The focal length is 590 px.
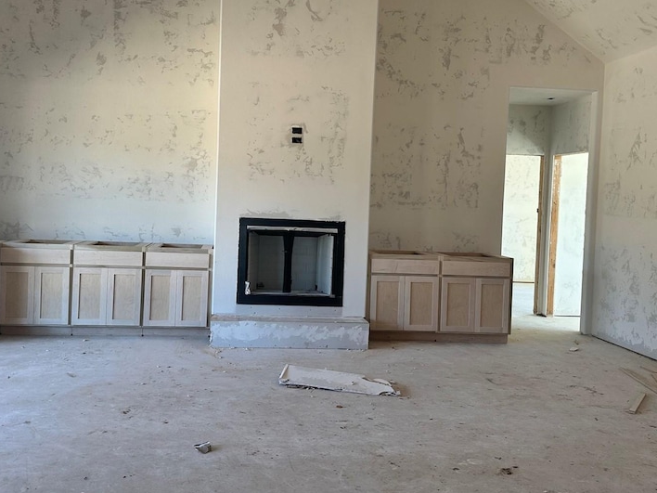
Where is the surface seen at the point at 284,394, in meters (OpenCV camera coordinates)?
(-0.31, 1.03, 4.16)

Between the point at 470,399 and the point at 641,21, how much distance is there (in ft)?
12.4

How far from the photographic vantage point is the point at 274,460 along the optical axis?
122 inches

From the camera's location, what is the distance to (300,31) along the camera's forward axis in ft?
17.6

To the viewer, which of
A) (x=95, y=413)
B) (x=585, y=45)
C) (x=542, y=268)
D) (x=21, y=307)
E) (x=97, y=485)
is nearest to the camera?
(x=97, y=485)

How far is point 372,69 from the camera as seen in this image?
5.49m

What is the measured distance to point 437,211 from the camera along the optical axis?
6.52m

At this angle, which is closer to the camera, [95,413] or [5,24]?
[95,413]

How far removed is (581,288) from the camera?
711cm

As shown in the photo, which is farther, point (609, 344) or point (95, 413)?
point (609, 344)

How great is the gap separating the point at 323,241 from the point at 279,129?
1.20 metres

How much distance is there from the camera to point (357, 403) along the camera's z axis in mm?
4059

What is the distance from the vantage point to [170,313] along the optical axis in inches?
217

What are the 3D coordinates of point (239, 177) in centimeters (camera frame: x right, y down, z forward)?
(-83, -64, 542)

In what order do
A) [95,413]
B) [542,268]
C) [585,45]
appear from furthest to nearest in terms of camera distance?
[542,268], [585,45], [95,413]

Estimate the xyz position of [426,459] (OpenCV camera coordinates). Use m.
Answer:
(0.52, 1.14, 3.25)

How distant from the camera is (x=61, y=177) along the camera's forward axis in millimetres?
5883

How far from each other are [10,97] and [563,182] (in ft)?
21.2

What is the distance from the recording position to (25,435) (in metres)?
3.24

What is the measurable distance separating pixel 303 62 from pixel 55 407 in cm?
354

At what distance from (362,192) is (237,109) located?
141cm

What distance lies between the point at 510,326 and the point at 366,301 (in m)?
1.65

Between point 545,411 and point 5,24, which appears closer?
point 545,411
